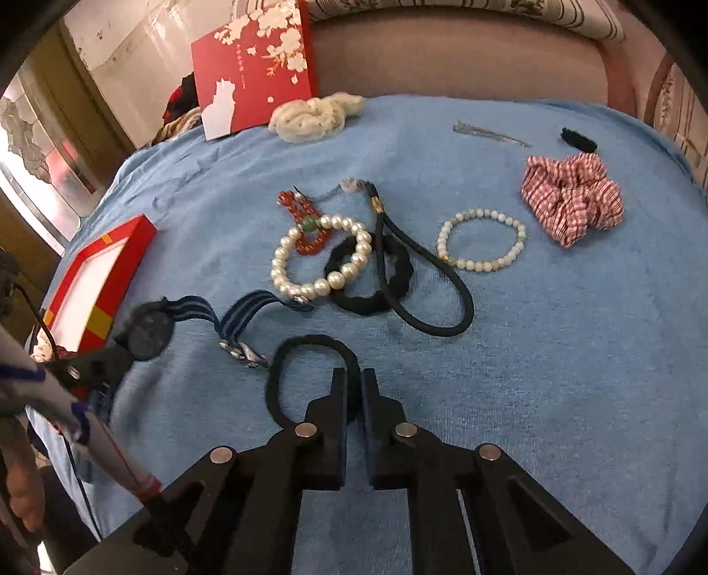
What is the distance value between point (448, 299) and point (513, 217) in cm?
8.7

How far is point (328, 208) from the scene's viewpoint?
19.7cm

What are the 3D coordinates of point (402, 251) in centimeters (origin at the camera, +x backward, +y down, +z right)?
(-16.1, -3.2, 3.2)

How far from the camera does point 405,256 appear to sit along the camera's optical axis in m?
0.159

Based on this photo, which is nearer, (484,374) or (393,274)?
(484,374)

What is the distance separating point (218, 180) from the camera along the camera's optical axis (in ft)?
0.925

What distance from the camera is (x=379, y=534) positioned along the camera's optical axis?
0.287 ft

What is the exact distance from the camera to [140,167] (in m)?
0.459

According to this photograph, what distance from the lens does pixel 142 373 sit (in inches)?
6.37

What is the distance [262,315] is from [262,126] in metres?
0.376

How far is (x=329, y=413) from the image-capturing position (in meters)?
0.085

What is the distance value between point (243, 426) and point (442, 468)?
0.363 ft

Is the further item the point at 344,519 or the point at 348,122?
the point at 348,122

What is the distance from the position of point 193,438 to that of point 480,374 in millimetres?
164

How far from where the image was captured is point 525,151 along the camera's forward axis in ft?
0.634

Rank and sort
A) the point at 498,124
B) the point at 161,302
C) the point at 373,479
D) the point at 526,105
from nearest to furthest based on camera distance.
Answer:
1. the point at 373,479
2. the point at 161,302
3. the point at 498,124
4. the point at 526,105

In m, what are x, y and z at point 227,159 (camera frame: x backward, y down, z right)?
(-0.316, -0.206, -0.173)
